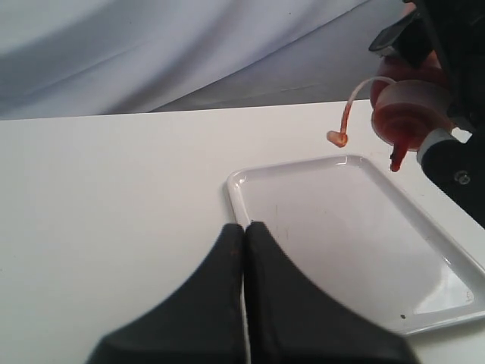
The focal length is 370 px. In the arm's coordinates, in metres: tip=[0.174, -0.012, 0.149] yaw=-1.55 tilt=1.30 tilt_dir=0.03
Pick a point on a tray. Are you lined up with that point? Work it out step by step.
Tray: at (352, 231)
Going straight down, the gripper lands: below the image
Offset right in the image: about 0.107 m
Offset up in the image: about 0.191 m
Image right, in the arm's axes = (cos(yaw), sin(yaw)) = (cos(-1.55), sin(-1.55)) = (0.021, -1.000)
Image up, in the arm's axes = (-sin(yaw), cos(yaw)) = (1.000, 0.021)
Move = offset right * image right + offset up * image up = 0.107 * (0.021, -1.000) + 0.191 * (1.000, 0.021) = (0.193, -0.103) m
Target = tip + move = (0.174, -0.012) + (0.193, -0.103) = (0.367, -0.115) m
Length of the move = sqrt(0.193^2 + (-0.103)^2) = 0.219 m
Lined up (within 0.02 m)? 0.219 >= 0.02, so no
